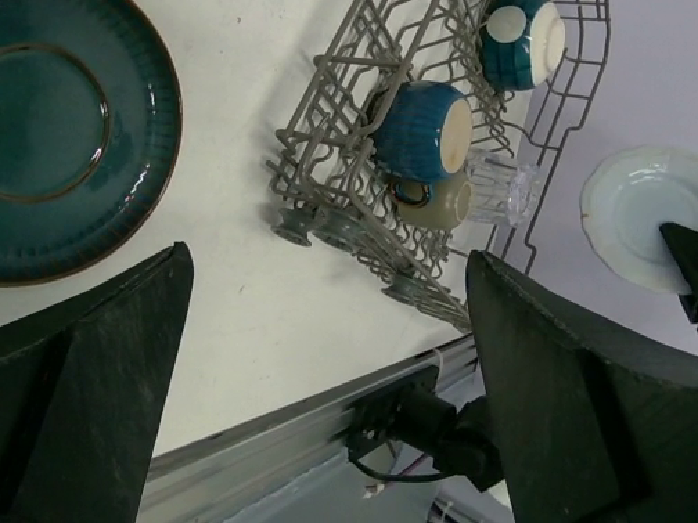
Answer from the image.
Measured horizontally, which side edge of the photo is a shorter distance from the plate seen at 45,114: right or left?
Left
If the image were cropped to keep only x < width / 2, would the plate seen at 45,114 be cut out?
No
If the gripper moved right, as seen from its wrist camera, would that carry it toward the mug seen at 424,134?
Yes
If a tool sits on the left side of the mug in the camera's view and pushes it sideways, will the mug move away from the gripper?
Yes
